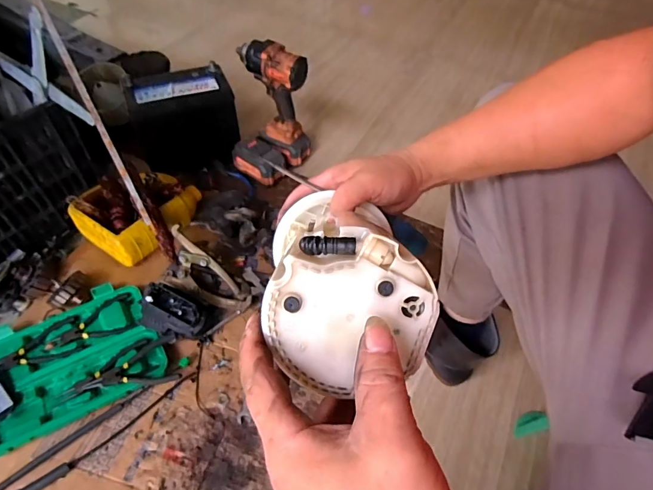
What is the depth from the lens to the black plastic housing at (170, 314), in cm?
75.7
